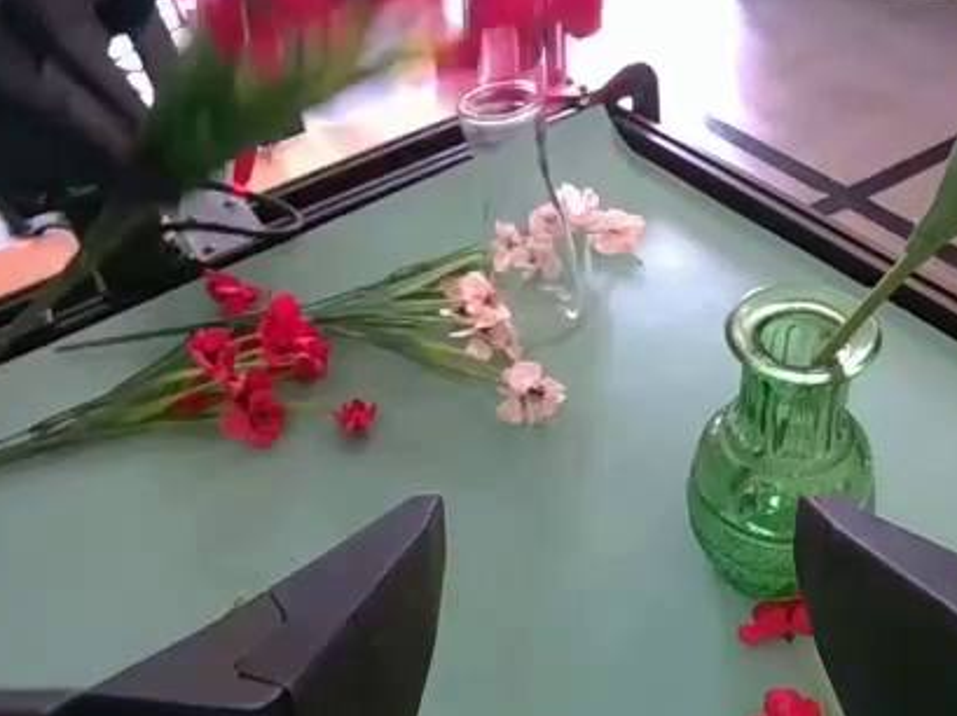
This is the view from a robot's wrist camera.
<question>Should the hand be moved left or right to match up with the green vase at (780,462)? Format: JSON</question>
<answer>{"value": "right"}</answer>
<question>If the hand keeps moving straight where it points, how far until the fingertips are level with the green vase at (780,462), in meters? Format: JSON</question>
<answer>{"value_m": 0.152}</answer>
